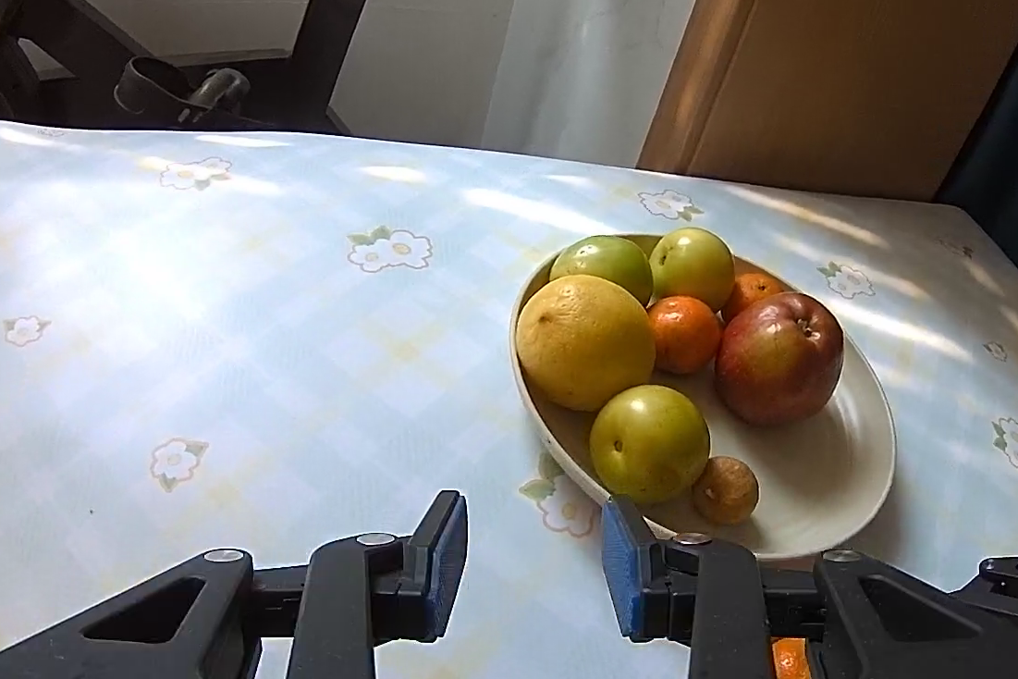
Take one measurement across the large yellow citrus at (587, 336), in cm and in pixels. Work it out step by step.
True span ≈ 5.4 cm
Opposite edges: (525, 371), (643, 307)
Span in the image = √((643 - 525)² + (371 - 307)²) = 134 px
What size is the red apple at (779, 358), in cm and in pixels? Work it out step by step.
True span ≈ 5.9 cm
Opposite edges: (779, 293), (779, 423)
Span in the image = 423 - 293 = 130 px
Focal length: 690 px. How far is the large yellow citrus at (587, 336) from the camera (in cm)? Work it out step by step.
Distance from the camera = focal length · true span / span in the image = 690 · 5.4 / 134 = 27.8 cm
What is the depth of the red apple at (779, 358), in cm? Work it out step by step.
Distance from the camera = focal length · true span / span in the image = 690 · 5.9 / 130 = 31.3 cm
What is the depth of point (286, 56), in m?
0.693
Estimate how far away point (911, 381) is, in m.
0.385
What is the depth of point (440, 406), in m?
0.294
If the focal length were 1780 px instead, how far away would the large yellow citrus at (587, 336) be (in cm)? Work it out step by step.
Distance from the camera = focal length · true span / span in the image = 1780 · 5.4 / 134 = 71.7 cm
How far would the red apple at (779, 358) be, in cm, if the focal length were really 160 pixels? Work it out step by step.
Distance from the camera = focal length · true span / span in the image = 160 · 5.9 / 130 = 7.3 cm
